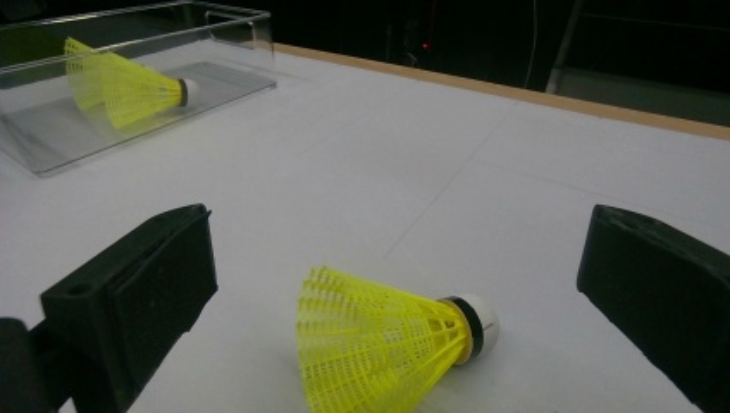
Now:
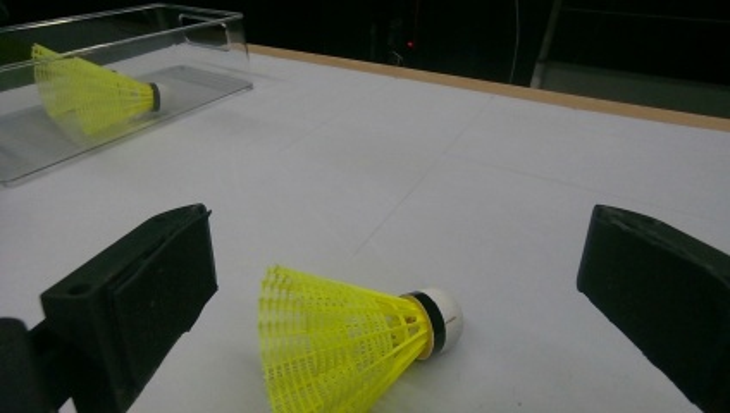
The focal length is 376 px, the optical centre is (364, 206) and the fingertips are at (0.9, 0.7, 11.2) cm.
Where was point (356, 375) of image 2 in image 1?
[395, 377]
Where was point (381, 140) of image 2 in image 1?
[406, 143]
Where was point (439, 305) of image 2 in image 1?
[478, 311]
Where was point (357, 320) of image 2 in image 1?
[397, 323]
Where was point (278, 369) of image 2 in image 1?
[315, 367]
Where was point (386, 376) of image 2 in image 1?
[428, 379]
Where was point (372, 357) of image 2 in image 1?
[411, 360]
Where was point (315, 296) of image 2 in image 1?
[356, 298]
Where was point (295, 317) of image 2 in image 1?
[334, 317]
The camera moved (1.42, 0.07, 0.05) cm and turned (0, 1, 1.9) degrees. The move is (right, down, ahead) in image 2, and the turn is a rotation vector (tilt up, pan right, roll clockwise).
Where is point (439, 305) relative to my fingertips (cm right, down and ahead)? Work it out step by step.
Same point in image 1: (478, 311)
Lens distortion: small
Corrected for the turn = (478, 311) rotated by (0, -1, -1.9) degrees = (474, 307)
Parallax in x = 474 - 439 = 35 px
Pixels from centre = 474 - 364 = 110 px
Depth = (focal length × move right - pixels from centre × move ahead) / parallax = (376 × 1.42 - 110 × 0.05) / 35 = (533.92 - 5.5) / 35 = 528.42 / 35 = 15.1 cm
Right of the camera = (x - centre x) × depth / focal length = (439 - 364) × 15.1 / 376 = 3.0 cm
Down from the camera = (y - centre y) × depth / focal length = (305 - 206) × 15.1 / 376 = 4.0 cm
Offset = (right, down, depth) - fingertips = (3.0, 4.0, 15.1) - (0.9, 0.7, 11.2) = (2.1, 3.3, 3.9) cm
Would closing now pinch that exact spot? no
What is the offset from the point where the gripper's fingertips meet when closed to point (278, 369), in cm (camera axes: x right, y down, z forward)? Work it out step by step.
Same point in image 1: (315, 367)
Lens distortion: small
Corrected for the turn = (315, 367) rotated by (0, -1, -1.9) degrees = (314, 369)
Parallax in x = 314 - 278 = 36 px
Pixels from centre = 314 - 364 = -50 px
Depth = (focal length × move right - pixels from centre × move ahead) / parallax = (376 × 1.42 - (-50) × 0.05) / 36 = (533.92 - (-2.5)) / 36 = 536.42 / 36 = 14.9 cm
Right of the camera = (x - centre x) × depth / focal length = (278 - 364) × 14.9 / 376 = -3.4 cm
Down from the camera = (y - centre y) × depth / focal length = (369 - 206) × 14.9 / 376 = 6.5 cm
Offset = (right, down, depth) - fingertips = (-3.4, 6.5, 14.9) - (0.9, 0.7, 11.2) = (-4.3, 5.8, 3.7) cm
Would closing now pinch that exact spot? no
